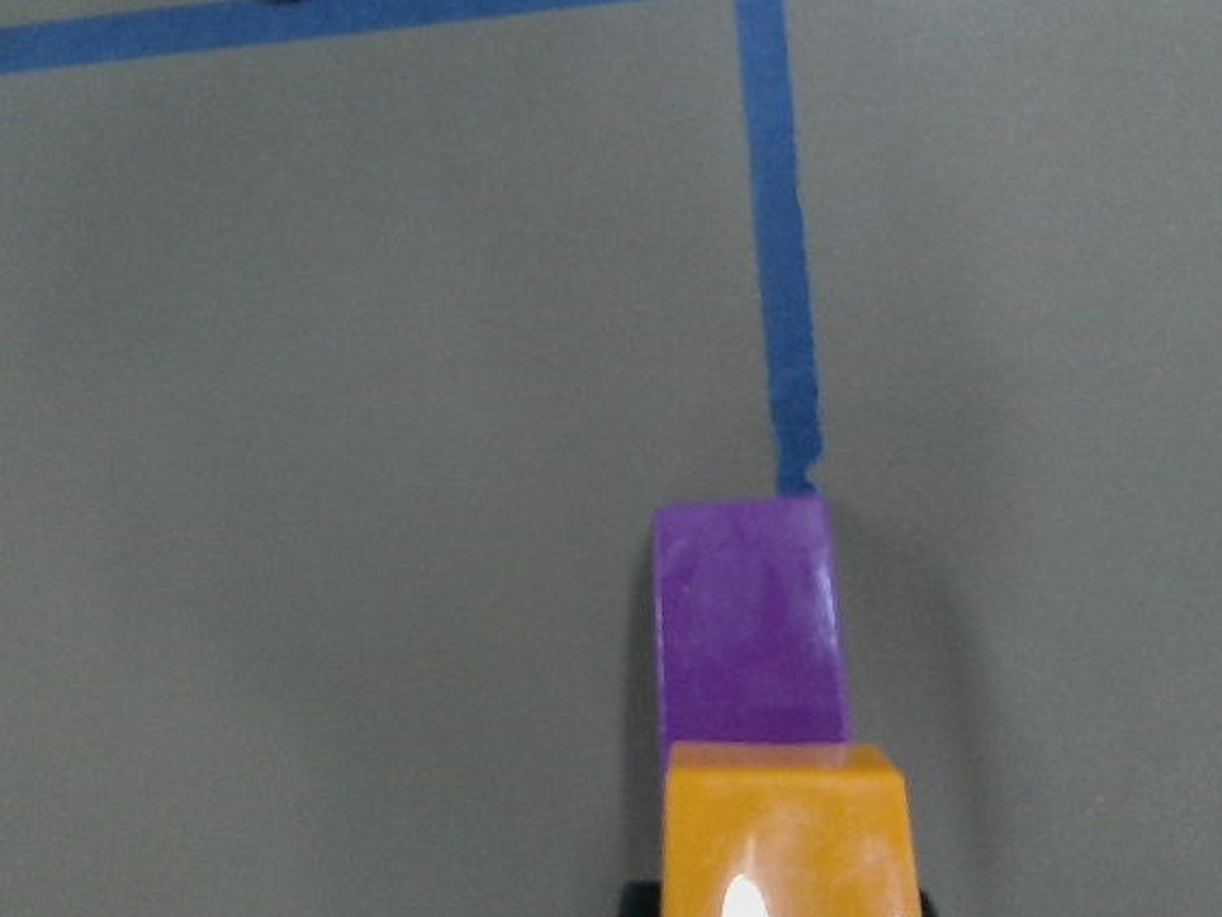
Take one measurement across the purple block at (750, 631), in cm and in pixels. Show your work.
Actual span ≈ 3.1 cm
Edge pixels: (656, 640), (837, 624)
Span in the image = √((837 - 656)² + (640 - 624)²) = 182 px
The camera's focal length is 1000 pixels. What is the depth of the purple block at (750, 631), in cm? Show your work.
Depth = focal length × actual span / span in the image = 1000 × 3.1 / 182 = 17.0 cm
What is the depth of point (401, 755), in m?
0.202
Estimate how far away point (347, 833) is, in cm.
20.2
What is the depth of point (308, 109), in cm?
20.9
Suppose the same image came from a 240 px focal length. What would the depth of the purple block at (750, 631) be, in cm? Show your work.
Depth = focal length × actual span / span in the image = 240 × 3.1 / 182 = 4.1 cm
